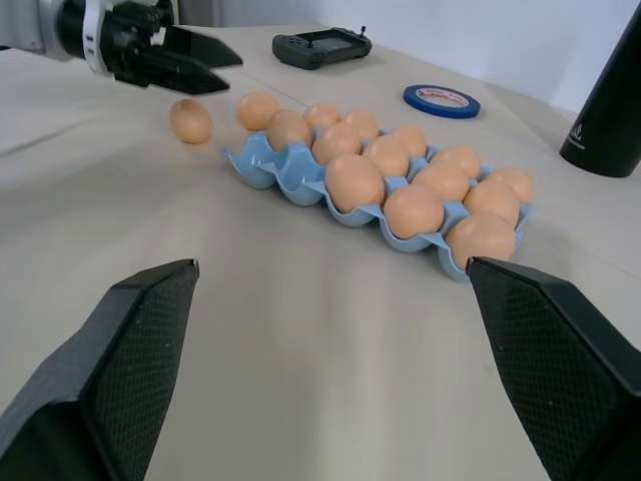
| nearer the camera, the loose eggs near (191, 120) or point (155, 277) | point (155, 277) |
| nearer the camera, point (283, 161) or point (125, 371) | point (125, 371) |
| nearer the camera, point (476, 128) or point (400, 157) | point (400, 157) |
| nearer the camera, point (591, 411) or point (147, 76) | point (591, 411) |
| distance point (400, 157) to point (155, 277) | 0.277 metres |
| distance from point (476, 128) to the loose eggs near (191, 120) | 0.375 metres |
